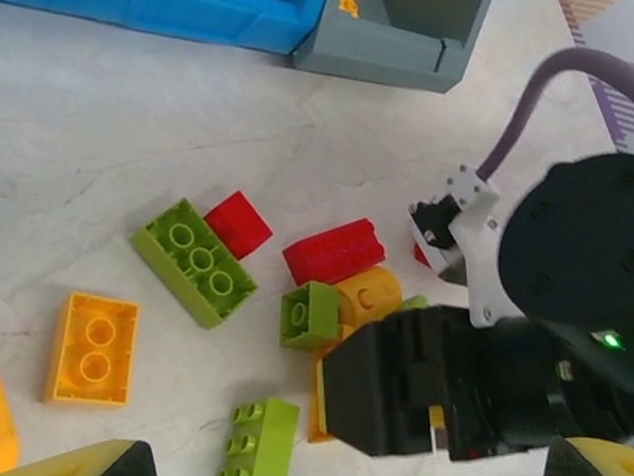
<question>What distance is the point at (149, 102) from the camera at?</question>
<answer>around 36.1 centimeters</answer>
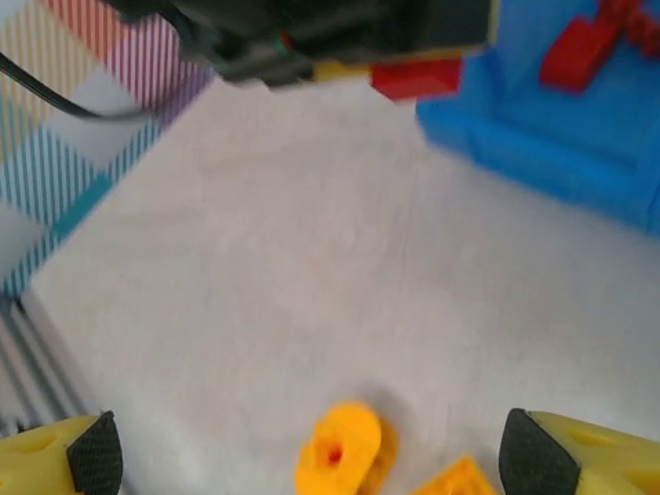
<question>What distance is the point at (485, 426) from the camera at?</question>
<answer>around 30.8 centimeters</answer>
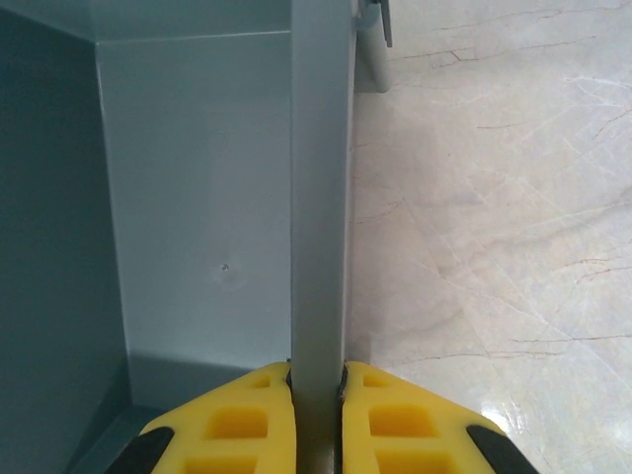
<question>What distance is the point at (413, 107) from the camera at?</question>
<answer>around 16.8 centimeters</answer>
